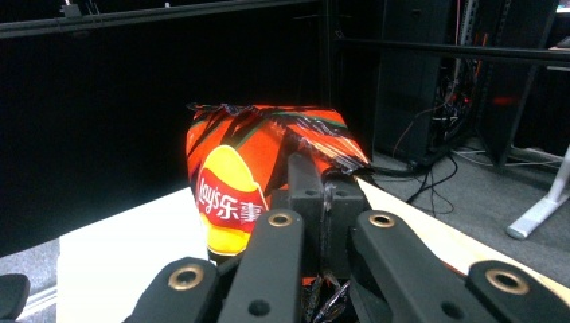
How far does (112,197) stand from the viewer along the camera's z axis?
1.291m

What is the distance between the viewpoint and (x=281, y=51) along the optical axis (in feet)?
4.724

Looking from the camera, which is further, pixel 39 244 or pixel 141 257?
pixel 39 244

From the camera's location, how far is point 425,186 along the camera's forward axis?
1.630 metres

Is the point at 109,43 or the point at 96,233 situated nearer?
the point at 96,233

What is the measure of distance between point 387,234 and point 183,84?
4.293 feet

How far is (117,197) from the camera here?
1.301 metres

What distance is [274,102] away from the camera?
5.060 ft

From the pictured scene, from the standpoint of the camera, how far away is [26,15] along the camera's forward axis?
36.10 inches

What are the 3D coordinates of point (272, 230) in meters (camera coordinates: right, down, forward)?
(-0.003, 0.016, 0.069)

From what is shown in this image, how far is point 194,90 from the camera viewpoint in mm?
1281

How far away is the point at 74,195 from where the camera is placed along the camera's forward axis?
1.214 metres

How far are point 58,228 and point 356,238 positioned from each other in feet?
5.114

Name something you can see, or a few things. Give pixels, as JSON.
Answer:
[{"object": "chip bag", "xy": [258, 172]}]

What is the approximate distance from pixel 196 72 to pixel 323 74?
665mm

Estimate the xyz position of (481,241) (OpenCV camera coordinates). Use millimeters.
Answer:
(852, 348, 1252)

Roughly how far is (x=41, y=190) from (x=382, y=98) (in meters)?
1.639

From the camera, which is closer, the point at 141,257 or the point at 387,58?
the point at 141,257
